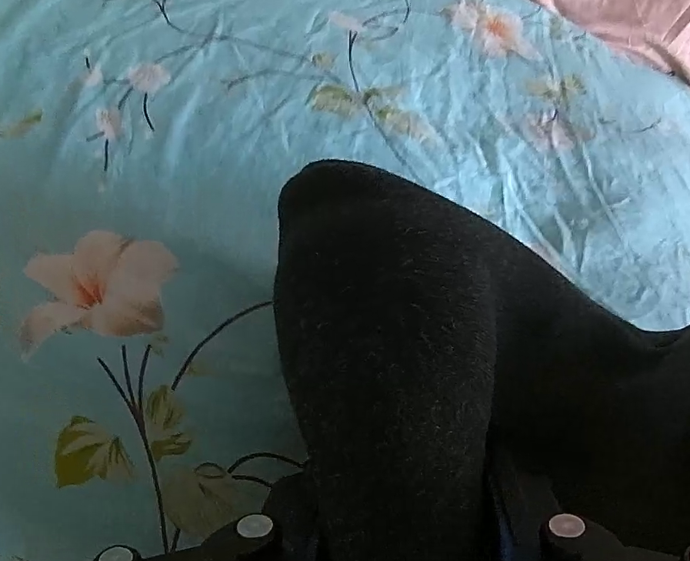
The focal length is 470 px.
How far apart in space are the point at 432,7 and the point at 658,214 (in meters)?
0.282

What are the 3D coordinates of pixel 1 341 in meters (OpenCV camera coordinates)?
(-0.133, 0.020, 0.146)

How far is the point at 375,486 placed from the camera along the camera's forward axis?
0.085m

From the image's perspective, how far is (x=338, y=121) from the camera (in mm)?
269

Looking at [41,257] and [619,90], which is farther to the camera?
[619,90]

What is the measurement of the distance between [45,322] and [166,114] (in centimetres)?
13.0

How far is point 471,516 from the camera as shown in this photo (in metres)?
0.086

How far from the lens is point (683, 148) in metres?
0.412

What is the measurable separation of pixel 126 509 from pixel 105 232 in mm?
115

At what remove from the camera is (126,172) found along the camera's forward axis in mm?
208

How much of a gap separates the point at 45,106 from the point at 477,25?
383mm

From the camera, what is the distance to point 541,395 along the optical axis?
12.4 cm

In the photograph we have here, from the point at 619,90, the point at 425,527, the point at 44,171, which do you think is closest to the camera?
the point at 425,527

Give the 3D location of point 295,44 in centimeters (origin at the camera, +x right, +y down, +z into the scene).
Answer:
(-3.9, -16.4, 30.1)

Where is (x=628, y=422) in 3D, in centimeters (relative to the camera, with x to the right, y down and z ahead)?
(8.6, 4.3, 12.1)

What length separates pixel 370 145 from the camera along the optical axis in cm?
26.7

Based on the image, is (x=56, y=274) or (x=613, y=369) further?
(x=56, y=274)

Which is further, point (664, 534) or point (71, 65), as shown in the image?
point (71, 65)

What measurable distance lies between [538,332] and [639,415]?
43mm

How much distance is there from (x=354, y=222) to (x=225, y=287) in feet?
0.307

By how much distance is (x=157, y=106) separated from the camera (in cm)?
23.6

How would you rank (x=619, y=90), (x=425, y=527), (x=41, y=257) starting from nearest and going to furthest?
1. (x=425, y=527)
2. (x=41, y=257)
3. (x=619, y=90)

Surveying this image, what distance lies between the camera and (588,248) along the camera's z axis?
27.7cm
